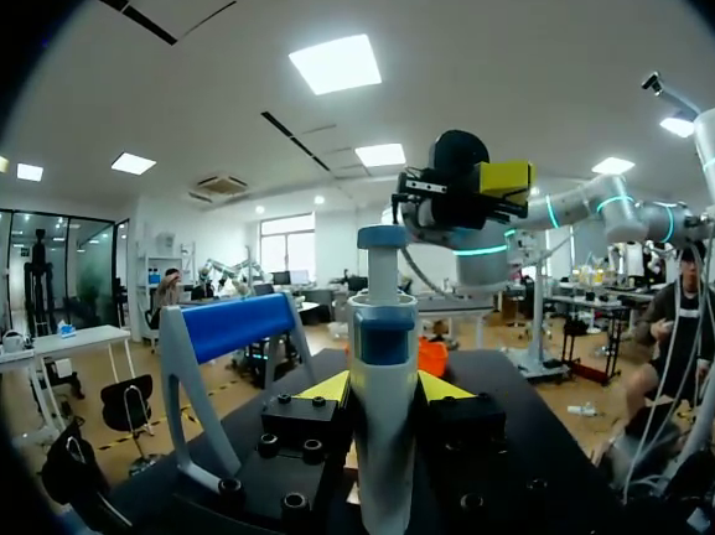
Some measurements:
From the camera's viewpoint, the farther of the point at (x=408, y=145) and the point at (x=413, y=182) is the point at (x=408, y=145).
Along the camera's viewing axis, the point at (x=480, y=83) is 1.69 m out.
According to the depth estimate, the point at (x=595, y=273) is 3.14 m from the camera.
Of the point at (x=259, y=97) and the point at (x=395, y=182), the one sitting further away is the point at (x=395, y=182).
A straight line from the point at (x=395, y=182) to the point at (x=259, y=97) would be 2.91 m long.
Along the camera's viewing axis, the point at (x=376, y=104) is 2.19 m out.
